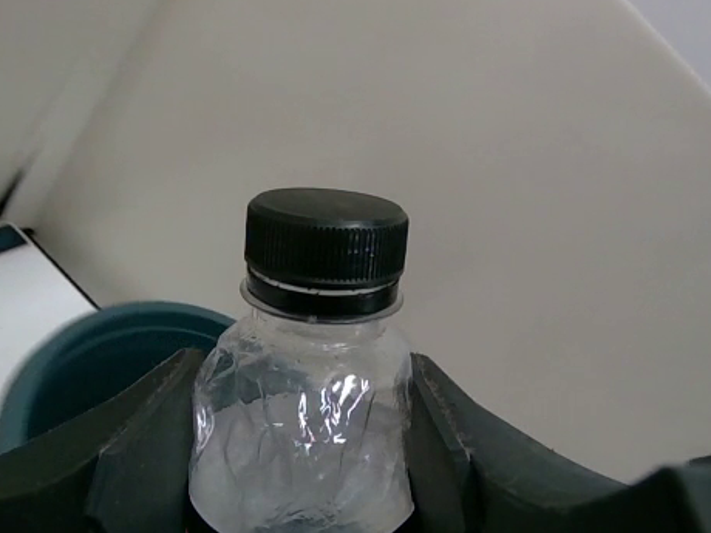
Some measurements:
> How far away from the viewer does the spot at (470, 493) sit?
7.7 centimetres.
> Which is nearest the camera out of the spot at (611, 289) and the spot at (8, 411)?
The spot at (8, 411).
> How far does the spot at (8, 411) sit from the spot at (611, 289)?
46.5 centimetres.
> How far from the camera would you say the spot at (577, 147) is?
50.7 centimetres.
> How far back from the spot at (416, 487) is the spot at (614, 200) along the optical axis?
39.1 centimetres.
